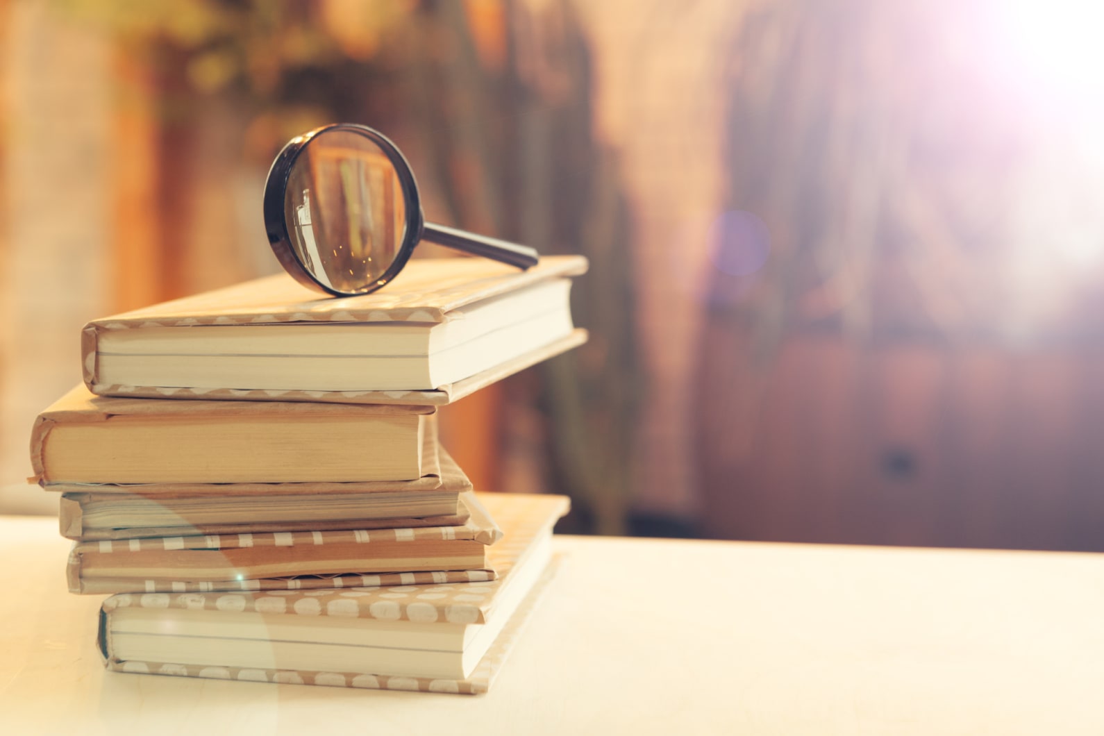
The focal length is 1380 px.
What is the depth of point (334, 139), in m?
0.592
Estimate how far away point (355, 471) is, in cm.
54.7
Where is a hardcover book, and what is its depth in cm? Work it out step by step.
Location: (344, 335)
Edge pixels: (87, 362), (569, 314)
Size in the image = sqrt((569 - 87)^2 + (362 - 314)^2) = 484 px
Physical size: about 19.3 cm
Distance from the camera = focal length * physical size / size in the image = 1380 * 19.3 / 484 = 55.0 cm
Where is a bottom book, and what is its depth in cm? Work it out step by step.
Location: (348, 623)
Edge pixels: (106, 659), (546, 586)
Size in the image = sqrt((546 - 106)^2 + (659 - 586)^2) = 446 px
Physical size: about 18.2 cm
Distance from the camera = focal length * physical size / size in the image = 1380 * 18.2 / 446 = 56.3 cm
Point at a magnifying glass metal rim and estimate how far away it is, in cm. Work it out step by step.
Location: (280, 220)
Edge pixels: (263, 204), (419, 211)
Size in the image = sqrt((419 - 263)^2 + (211 - 204)^2) = 156 px
Physical size: about 6.5 cm
Distance from the camera = focal length * physical size / size in the image = 1380 * 6.5 / 156 = 57.5 cm
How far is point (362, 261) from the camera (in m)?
0.602
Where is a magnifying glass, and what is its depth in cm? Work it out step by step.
Location: (355, 213)
Edge pixels: (266, 182), (535, 264)
Size in the image = sqrt((535 - 266)^2 + (264 - 182)^2) = 281 px
Physical size: about 12.2 cm
Distance from the camera = focal length * physical size / size in the image = 1380 * 12.2 / 281 = 59.9 cm
